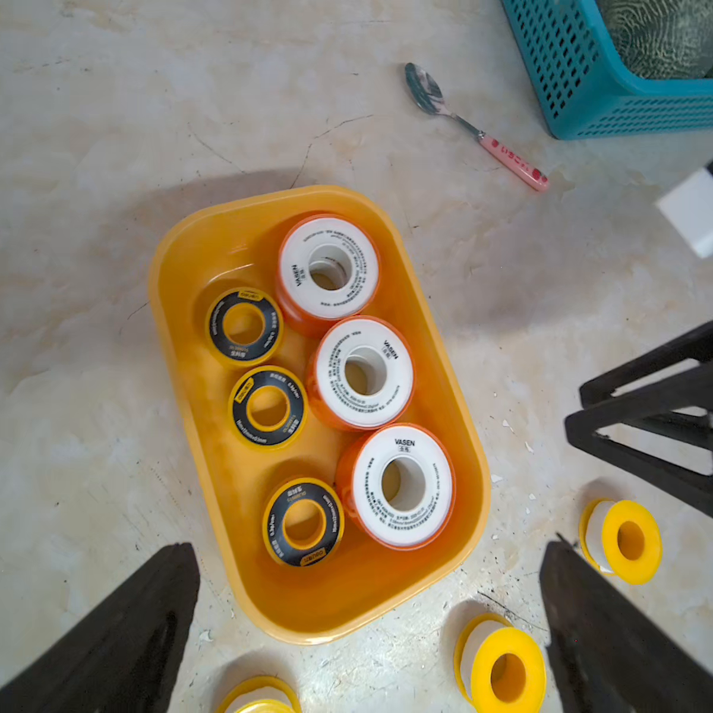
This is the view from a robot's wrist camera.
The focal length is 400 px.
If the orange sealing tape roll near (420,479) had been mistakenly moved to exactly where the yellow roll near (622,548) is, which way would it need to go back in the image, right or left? Left.
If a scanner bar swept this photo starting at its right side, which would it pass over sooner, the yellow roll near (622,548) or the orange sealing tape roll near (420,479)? The yellow roll.
